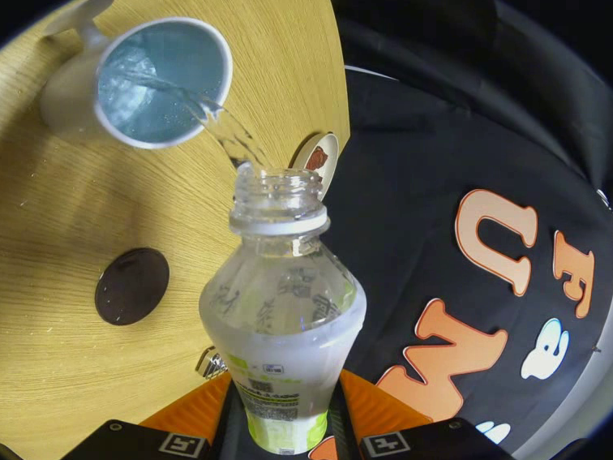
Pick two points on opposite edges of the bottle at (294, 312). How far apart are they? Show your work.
Physical span ≈ 5.6 cm
Edges: (205, 286), (359, 332)
Span in pixels = √((359 - 205)² + (332 - 286)²) = 161 px
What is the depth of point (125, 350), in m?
0.293
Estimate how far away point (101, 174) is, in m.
0.158
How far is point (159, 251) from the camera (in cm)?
26.6
